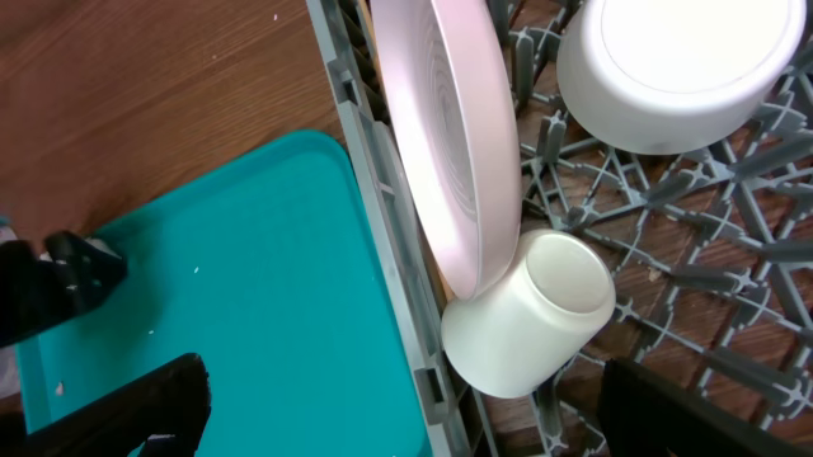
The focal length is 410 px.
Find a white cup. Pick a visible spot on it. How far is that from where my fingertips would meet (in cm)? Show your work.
Where the fingertips would meet: pixel (401, 378), depth ≈ 9.5 cm
White cup: pixel (515, 330), depth ≈ 19.6 cm
Ahead = object depth - fingertip depth = 19.6 - 9.5 = 10.1 cm
Right of the fingertips ≈ 5.4 cm
Down from the fingertips ≈ 1.5 cm
Distance = sqrt(ahead^2 + right^2 + down^2) = sqrt(10.1^2 + 5.4^2 + 1.5^2) = 11.6 cm
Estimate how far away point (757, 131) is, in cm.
25.7
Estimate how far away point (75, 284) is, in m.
0.317
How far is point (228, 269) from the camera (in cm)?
37.9
